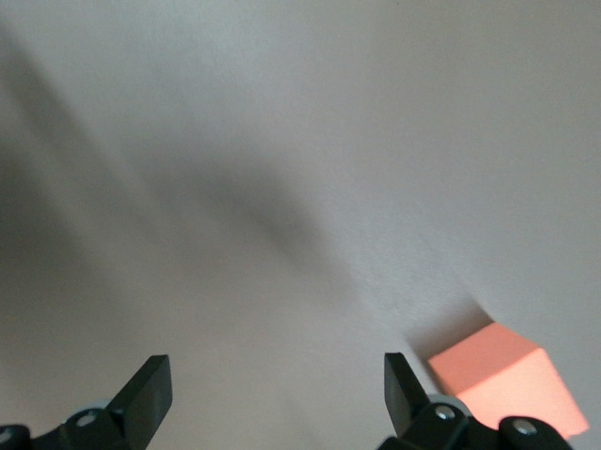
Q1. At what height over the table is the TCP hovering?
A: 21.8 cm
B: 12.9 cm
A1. B

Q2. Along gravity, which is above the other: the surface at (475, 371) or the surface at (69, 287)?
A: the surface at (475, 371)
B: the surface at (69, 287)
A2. A

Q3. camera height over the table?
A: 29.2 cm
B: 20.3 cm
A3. A

